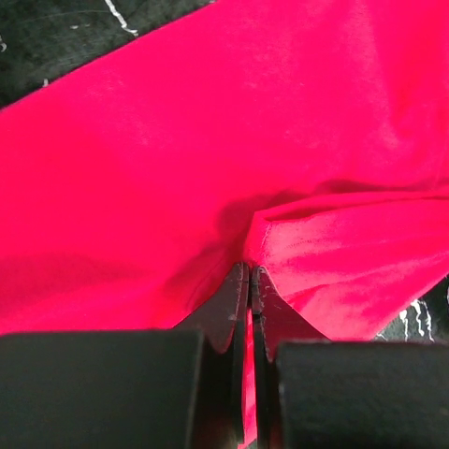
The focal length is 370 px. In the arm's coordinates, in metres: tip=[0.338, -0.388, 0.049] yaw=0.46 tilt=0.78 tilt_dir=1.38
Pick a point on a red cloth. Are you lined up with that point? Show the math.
Red cloth: pixel (307, 139)
Where the gripper would land, going straight down: (224, 257)
Gap right in the image ≈ 0.044 m
Gap up in the image ≈ 0.053 m
Image right, in the arm's axes = (cos(yaw), sin(yaw)) = (cos(0.46), sin(0.46)) = (0.896, 0.444)
Image up, in the arm's axes = (-sin(yaw), cos(yaw)) = (-0.444, 0.896)
Move = gap right * image right + gap up * image up = 0.044 * (0.896, 0.444) + 0.053 * (-0.444, 0.896) = (0.016, 0.067) m
Goal = tip + move = (0.338, -0.388) + (0.016, 0.067) = (0.354, -0.321) m
Distance to move = sqrt(0.016^2 + 0.067^2) = 0.069 m
Lined up (within 0.02 m)? 0.069 >= 0.02, so no
